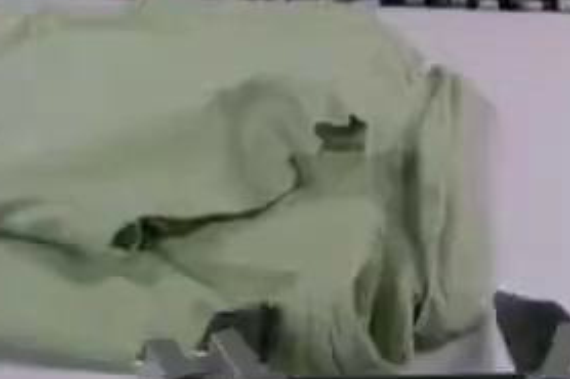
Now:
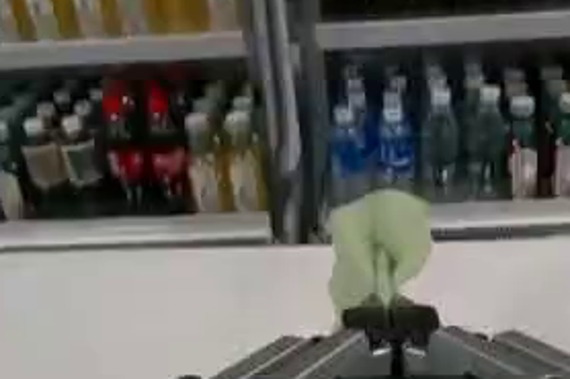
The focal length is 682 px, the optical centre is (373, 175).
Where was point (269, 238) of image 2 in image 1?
hidden
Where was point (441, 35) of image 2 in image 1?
out of view
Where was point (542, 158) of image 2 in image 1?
hidden
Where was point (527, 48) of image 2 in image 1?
out of view
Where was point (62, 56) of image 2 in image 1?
out of view
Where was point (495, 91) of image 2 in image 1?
out of view
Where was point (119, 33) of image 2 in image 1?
out of view
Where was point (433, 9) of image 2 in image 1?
out of view
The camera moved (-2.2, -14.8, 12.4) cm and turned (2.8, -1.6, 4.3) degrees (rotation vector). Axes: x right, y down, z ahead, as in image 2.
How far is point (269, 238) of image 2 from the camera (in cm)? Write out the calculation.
In image 1: hidden, so can't triangulate
Depth by eye ≈ 114.4 cm
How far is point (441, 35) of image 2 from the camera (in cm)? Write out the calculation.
In image 1: out of view, so can't triangulate
Depth by eye ≈ 105.5 cm
